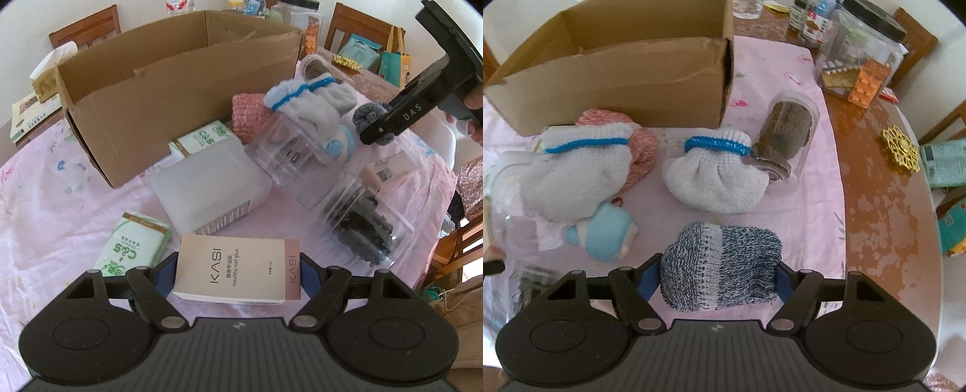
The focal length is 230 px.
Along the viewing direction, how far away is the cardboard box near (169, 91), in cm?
17.4 centimetres
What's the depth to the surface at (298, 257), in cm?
13.0 centimetres
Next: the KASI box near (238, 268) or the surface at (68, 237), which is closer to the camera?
the KASI box near (238, 268)
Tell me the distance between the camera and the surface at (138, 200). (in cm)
20.4 centimetres
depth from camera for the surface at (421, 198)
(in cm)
21.1 centimetres
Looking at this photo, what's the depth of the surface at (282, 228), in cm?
19.2 centimetres
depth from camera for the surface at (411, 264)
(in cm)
16.8 centimetres
